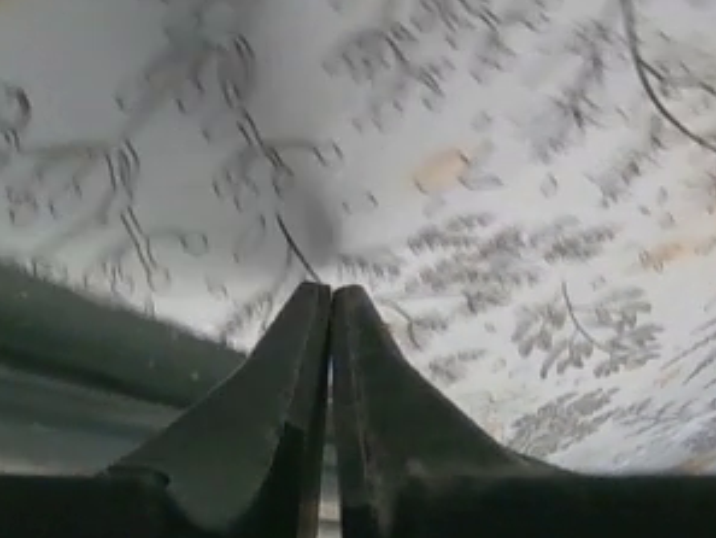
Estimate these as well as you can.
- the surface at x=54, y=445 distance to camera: 5.5 inches
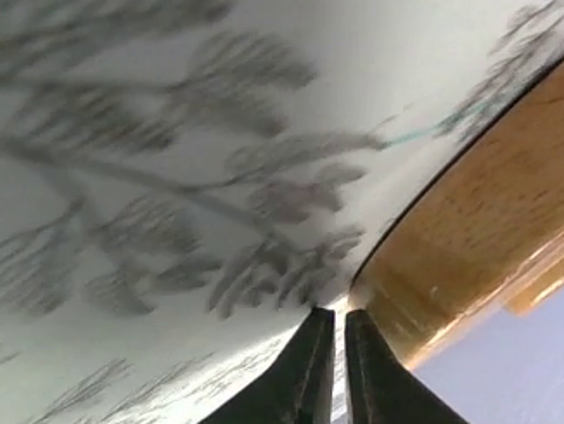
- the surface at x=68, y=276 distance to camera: 2.5 inches
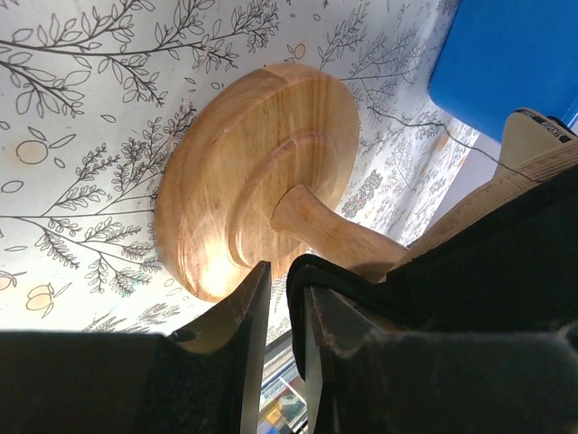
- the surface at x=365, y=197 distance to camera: 15.2 inches
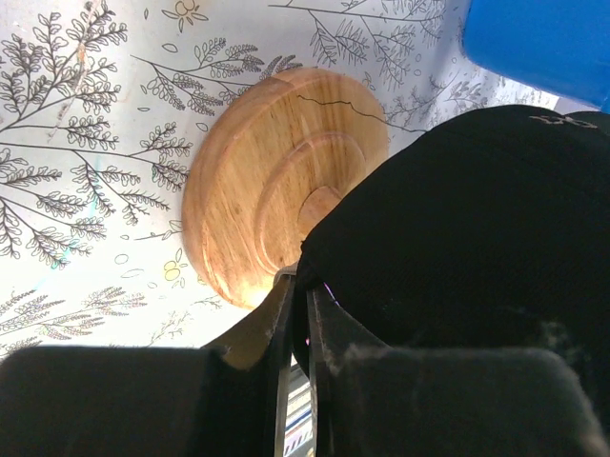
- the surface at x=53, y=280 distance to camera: 6.3 inches
